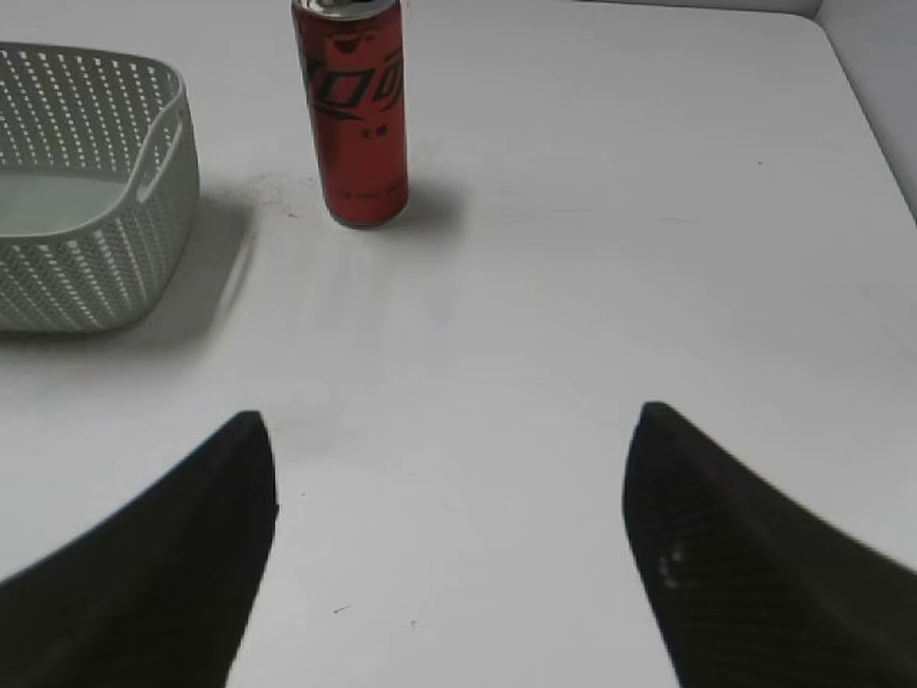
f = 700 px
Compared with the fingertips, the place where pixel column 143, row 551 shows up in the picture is lower.
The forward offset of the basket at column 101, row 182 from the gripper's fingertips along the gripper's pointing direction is 35.9 cm.
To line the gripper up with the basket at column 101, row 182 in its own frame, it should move 22.2 cm to the left and 3.7 cm down.
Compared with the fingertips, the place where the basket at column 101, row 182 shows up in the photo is higher.
